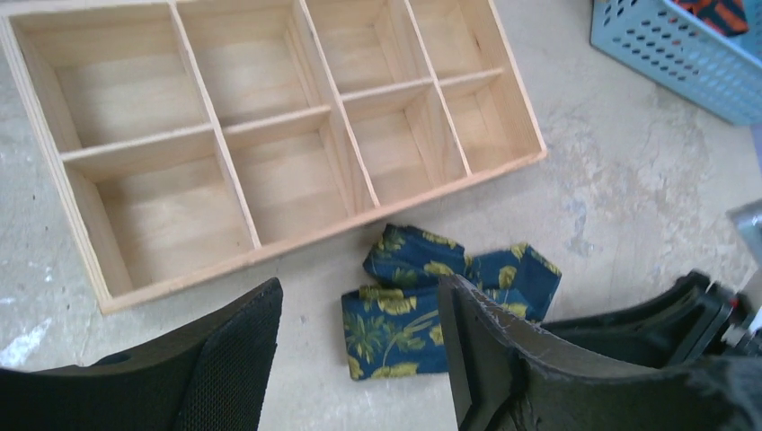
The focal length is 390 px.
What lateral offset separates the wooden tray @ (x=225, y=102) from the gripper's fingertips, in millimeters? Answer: Left: 105 mm.
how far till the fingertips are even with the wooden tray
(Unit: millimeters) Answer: 161 mm.
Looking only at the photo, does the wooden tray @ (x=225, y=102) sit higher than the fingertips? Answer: Yes.
